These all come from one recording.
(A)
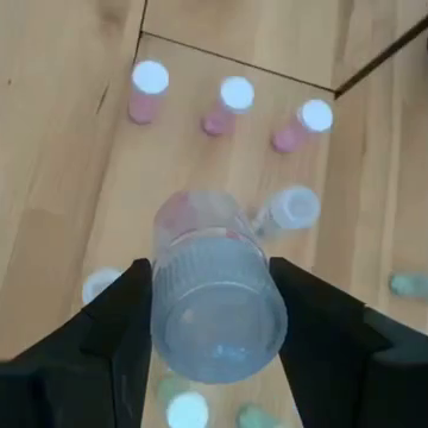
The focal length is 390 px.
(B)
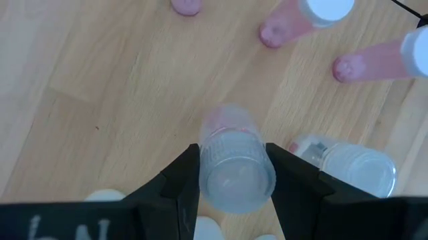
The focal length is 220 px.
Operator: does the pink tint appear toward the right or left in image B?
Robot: Right
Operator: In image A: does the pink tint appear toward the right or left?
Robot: Left
